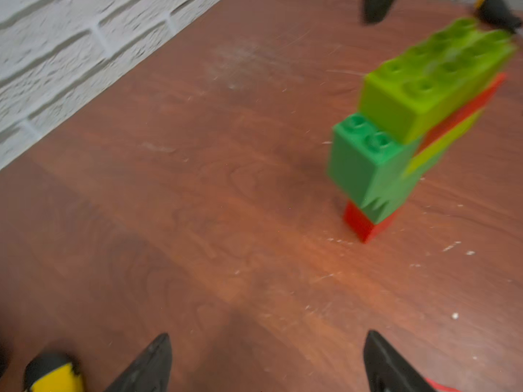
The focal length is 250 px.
1. Vertical offset of the yellow-black utility knife located at x=50, y=384 w.r.t. gripper axis, gripper frame. Measure in inches. Leave out the unit. Use signs: + is up.
-4
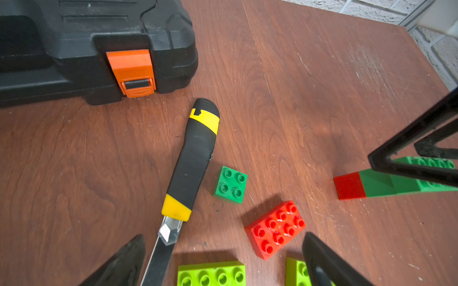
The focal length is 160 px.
2. Vertical offset of the lime brick located at x=212, y=273 w.r.t. gripper axis, gripper frame. Measure in inches. Leave out the unit. Use signs: + is up.
-3
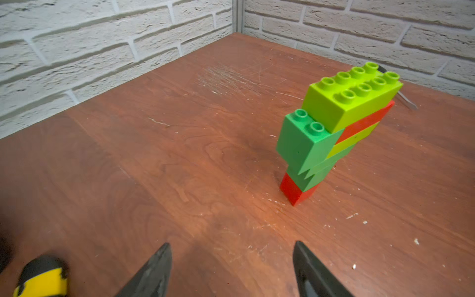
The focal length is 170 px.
3. Vertical offset of the yellow-black utility knife located at x=41, y=275 w.r.t. gripper axis, gripper frame. Measure in inches. Leave out the unit. Count up as positive.
-3
